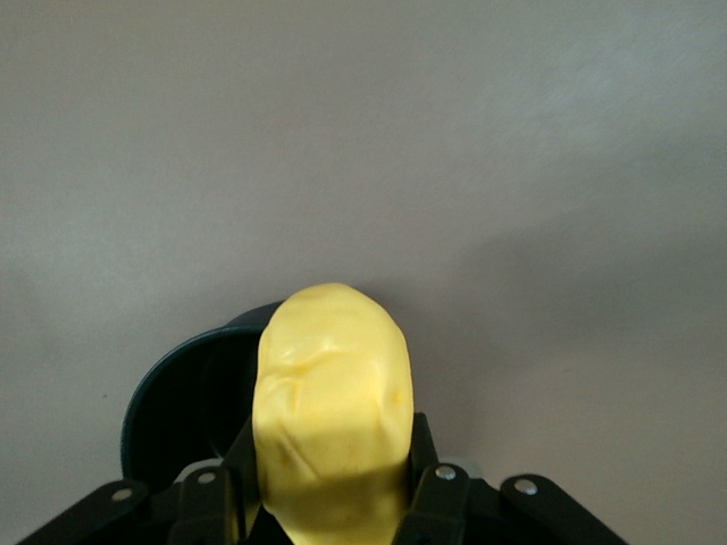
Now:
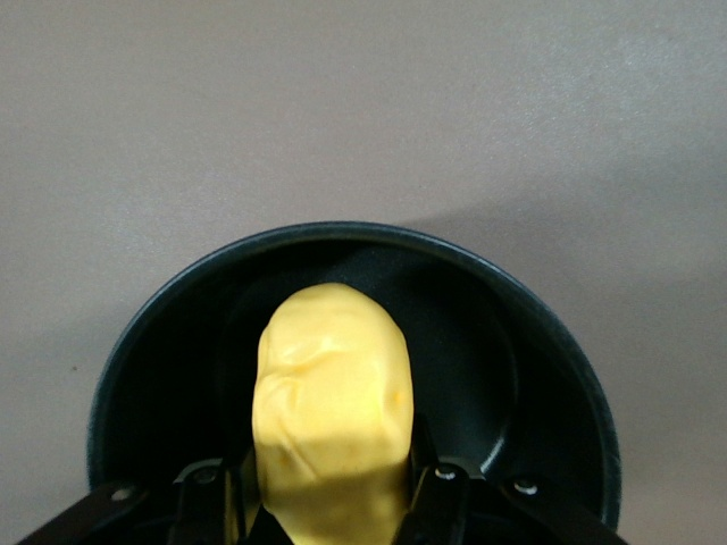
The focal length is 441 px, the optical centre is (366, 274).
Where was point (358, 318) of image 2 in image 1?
moved
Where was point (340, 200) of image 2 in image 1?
[275, 282]
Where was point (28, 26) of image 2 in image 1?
[64, 173]
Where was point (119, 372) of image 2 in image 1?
[133, 413]
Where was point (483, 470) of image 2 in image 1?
hidden
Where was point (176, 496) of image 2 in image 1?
on the gripper
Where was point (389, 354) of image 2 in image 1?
moved
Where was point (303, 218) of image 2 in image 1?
[251, 295]
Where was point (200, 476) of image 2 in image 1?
on the gripper
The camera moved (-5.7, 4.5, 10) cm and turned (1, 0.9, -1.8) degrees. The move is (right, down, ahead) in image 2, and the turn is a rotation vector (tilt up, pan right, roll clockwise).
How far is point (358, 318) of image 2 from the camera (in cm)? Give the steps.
Same point in image 1: it moved, so can't triangulate
Depth by eye ≈ 12.2 cm
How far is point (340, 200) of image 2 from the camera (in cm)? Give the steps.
Same point in image 1: (275, 282)
Lens distortion: small
Corrected for the turn = (275, 282) rotated by (-1, -0.9, 1.8) degrees = (267, 287)
Parallax in y = 287 − 200 = 87 px
Pixels from centre = 287 − 274 = 13 px
Depth = (focal length × move down − pixels from centre × move ahead) ÷ parallax = (441 × 4.5 − 13 × 10) ÷ 87 = (1984.5 − 130) ÷ 87 = 1854.5 ÷ 87 = 21.3 cm
